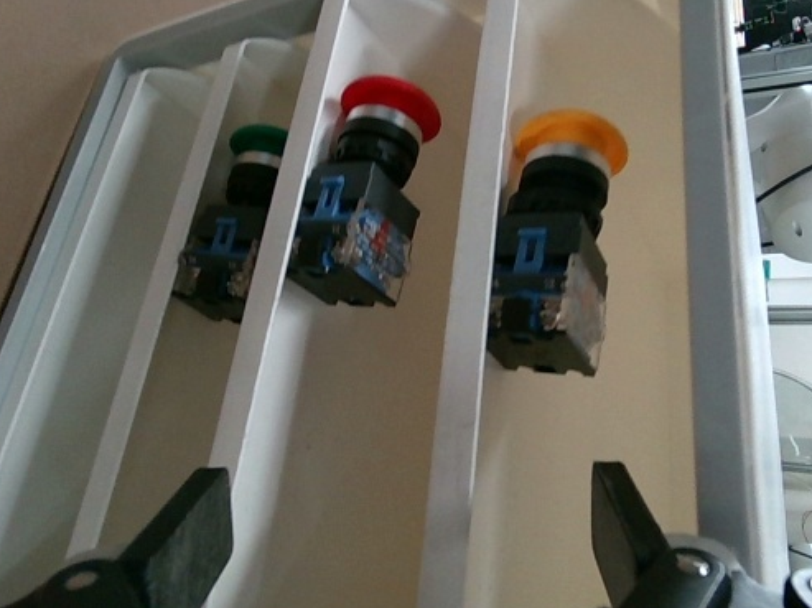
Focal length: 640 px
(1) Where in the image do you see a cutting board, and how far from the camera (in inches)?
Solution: The camera can't see the cutting board from here.
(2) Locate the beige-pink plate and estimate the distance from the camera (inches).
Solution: I can't spot any beige-pink plate.
